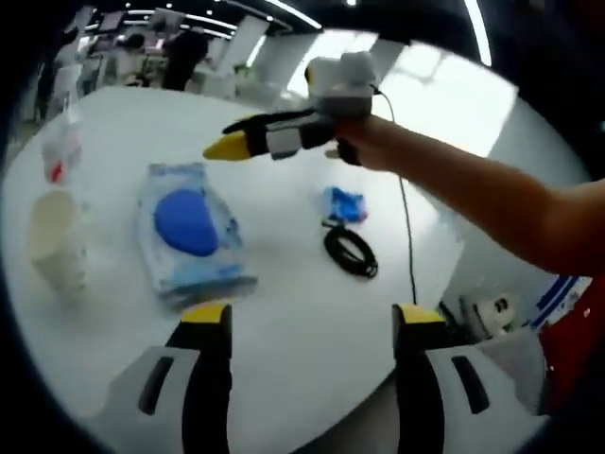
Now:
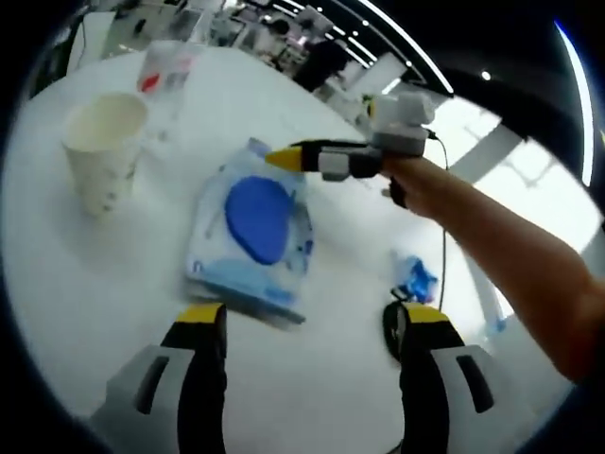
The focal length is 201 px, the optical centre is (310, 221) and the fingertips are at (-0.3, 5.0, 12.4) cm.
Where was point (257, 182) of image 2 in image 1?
[172, 197]
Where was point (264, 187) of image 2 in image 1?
[179, 198]
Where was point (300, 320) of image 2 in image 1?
[253, 280]
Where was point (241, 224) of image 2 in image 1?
[176, 236]
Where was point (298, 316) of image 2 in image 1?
[250, 278]
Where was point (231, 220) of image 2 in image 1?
[167, 237]
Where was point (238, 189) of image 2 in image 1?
[161, 211]
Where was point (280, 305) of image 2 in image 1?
[233, 278]
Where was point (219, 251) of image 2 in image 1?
[171, 264]
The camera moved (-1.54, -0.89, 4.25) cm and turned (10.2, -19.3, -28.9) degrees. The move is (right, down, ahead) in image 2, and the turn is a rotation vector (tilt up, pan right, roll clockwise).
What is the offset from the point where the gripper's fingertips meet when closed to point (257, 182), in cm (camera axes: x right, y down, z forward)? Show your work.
Match in image 1: (172, 197)
Lens distortion: too large to triangulate
Estimated depth: about 22.5 cm
Right of the camera: about -6.1 cm
Down from the camera: about -4.6 cm
Offset = (right, down, depth) - fingertips = (-6.1, -4.6, 22.5) - (-0.3, 5.0, 12.4) = (-5.8, -9.6, 10.1) cm
Between the fingers? no
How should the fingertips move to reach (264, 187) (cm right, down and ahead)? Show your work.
Match in image 1: (179, 198)
Lens distortion: too large to triangulate
Estimated depth: about 22.8 cm
Right of the camera: about -5.4 cm
Down from the camera: about -3.9 cm
Offset = (right, down, depth) - fingertips = (-5.4, -3.9, 22.8) - (-0.3, 5.0, 12.4) = (-5.1, -8.9, 10.4) cm
Between the fingers? no
